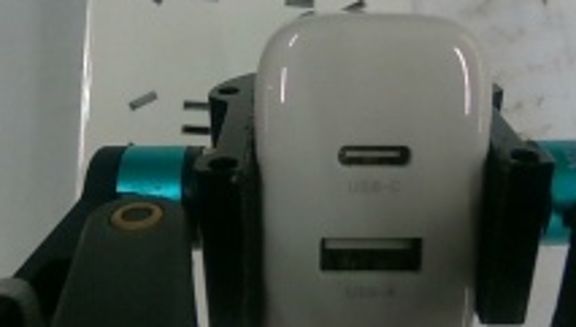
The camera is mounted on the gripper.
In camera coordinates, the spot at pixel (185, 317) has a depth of 6.1 centimetres.
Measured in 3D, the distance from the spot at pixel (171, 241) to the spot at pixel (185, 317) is 1.4 centimetres.
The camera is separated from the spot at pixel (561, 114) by 18.9 centimetres.
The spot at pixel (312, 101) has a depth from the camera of 8.9 centimetres.
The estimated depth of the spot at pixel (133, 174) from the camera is 9.2 centimetres.
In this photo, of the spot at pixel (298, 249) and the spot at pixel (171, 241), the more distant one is the spot at pixel (298, 249).
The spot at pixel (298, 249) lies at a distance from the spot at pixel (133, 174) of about 2.8 centimetres.
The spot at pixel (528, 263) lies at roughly 8.9 centimetres from the camera.
